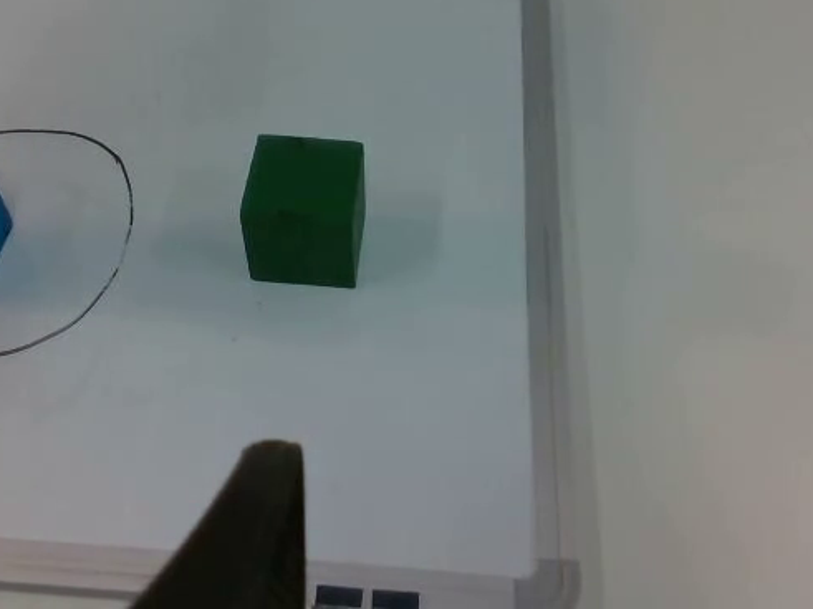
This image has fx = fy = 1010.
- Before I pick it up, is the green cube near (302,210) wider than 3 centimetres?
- yes
